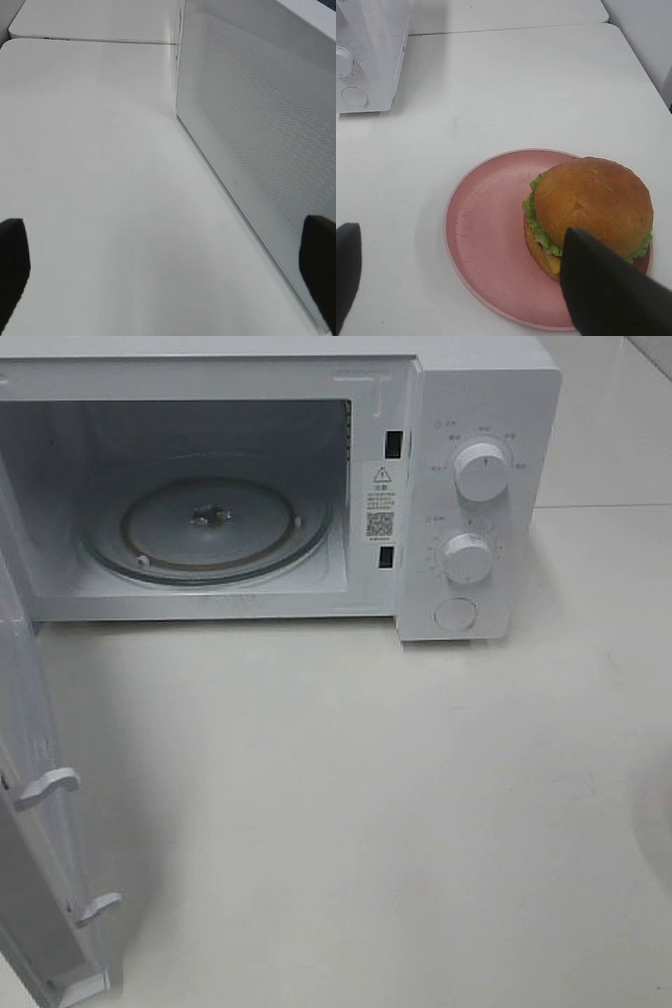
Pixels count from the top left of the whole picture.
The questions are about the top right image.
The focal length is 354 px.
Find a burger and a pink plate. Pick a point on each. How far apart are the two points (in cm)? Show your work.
Burger: at (592, 200), depth ≈ 27.5 cm
Pink plate: at (485, 221), depth ≈ 37.9 cm
Offset across the image ≈ 8.4 cm
Depth offset = 37.9 - 27.5 = 10.4 cm
Total distance = √(offset across the image² + depth offset²) = √(8.4² + 10.4²) = 13.4 cm
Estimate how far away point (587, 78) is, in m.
0.55
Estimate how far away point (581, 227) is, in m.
0.27
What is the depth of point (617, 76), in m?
0.54
